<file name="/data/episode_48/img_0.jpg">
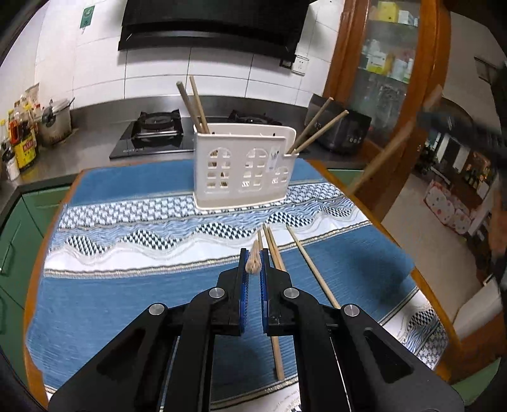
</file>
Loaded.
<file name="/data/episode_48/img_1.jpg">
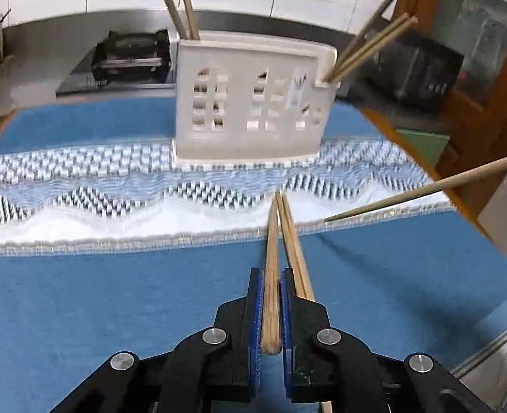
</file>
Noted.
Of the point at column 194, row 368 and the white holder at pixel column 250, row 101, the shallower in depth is the point at column 194, row 368.
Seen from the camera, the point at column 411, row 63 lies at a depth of 681 millimetres.
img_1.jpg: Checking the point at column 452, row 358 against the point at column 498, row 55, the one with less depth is the point at column 452, row 358.
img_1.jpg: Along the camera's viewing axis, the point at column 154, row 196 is 295 millimetres out.
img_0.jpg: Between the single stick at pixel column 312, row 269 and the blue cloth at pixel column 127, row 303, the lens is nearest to the blue cloth.
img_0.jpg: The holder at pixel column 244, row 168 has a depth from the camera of 325 millimetres.
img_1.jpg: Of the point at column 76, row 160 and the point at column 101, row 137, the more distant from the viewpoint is the point at column 101, row 137.
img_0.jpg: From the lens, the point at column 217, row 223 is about 331 millimetres away.
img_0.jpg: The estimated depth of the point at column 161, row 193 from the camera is 367 millimetres.
